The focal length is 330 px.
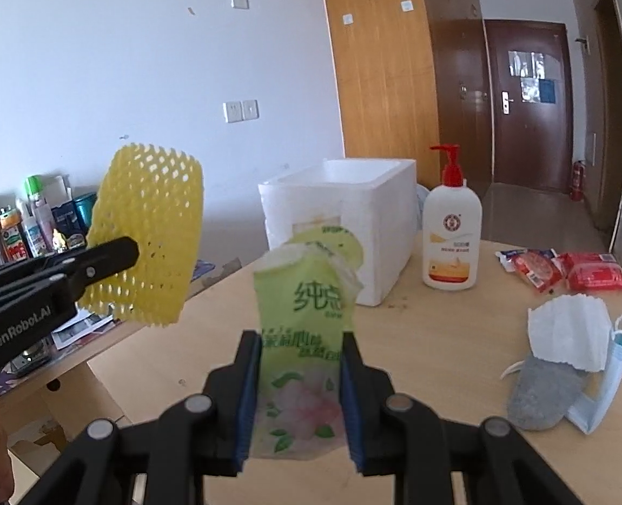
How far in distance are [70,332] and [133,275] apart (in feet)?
1.291

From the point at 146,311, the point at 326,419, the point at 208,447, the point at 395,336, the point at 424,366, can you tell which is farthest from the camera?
the point at 395,336

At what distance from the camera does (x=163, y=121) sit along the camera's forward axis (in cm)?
100.0

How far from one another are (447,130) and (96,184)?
5.516 feet

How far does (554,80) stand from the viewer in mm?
2558

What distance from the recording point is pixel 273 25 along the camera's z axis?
1.275 m

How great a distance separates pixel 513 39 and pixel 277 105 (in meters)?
3.249

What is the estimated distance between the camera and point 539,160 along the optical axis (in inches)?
121.29

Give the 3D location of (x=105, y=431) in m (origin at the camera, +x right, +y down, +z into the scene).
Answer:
(-0.047, 0.042, 0.058)

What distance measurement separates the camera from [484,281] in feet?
1.437

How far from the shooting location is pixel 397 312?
40.6cm

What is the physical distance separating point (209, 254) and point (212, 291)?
0.806 metres

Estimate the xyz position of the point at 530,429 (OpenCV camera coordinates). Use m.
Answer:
(0.189, 0.149, 0.207)

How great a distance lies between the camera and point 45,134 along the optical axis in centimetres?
68.2

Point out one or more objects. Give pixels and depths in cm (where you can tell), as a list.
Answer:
- lotion bottle [451,234]: 39.6 cm
- open white foam box [351,218]: 37.9 cm
- blue mask [613,374]
- white mask [567,331]: 26.8 cm
- grey sock [543,399]: 21.4 cm
- green tissue pack [302,353]: 9.7 cm

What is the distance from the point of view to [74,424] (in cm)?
39.4

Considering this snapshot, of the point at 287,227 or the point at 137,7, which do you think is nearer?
the point at 287,227

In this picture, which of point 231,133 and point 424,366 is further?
point 231,133
